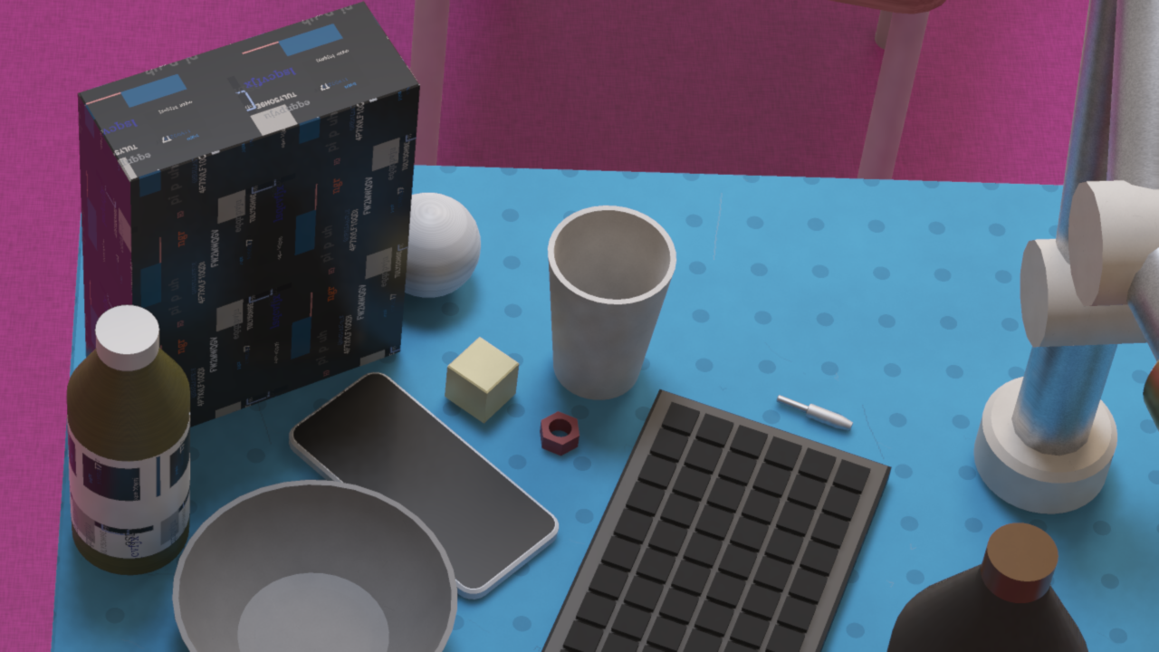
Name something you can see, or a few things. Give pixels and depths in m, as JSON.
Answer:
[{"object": "cup", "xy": [606, 297], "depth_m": 1.967}, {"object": "bottle", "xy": [129, 447], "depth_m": 1.781}]

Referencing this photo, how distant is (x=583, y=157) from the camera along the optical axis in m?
3.33

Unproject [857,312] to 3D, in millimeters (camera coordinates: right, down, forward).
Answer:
(153, -7, 2015)

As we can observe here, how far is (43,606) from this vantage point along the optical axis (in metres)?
2.97

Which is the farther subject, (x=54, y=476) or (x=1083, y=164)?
(x=54, y=476)

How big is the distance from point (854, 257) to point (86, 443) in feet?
1.56

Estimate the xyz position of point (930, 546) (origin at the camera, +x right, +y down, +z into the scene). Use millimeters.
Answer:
(183, 115, 1918)

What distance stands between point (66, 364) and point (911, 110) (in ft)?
2.71

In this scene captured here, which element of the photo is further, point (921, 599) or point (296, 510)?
point (296, 510)

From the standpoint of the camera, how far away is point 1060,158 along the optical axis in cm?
337.9

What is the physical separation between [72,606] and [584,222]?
33.2 centimetres

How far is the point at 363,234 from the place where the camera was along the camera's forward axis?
1.88 meters

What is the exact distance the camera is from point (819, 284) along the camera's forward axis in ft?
6.64

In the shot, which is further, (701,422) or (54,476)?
(54,476)

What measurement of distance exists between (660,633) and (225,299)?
0.909 ft

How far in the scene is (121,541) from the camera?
184.1cm

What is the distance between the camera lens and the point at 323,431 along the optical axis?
1922 millimetres

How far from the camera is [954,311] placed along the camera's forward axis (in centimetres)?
202.1
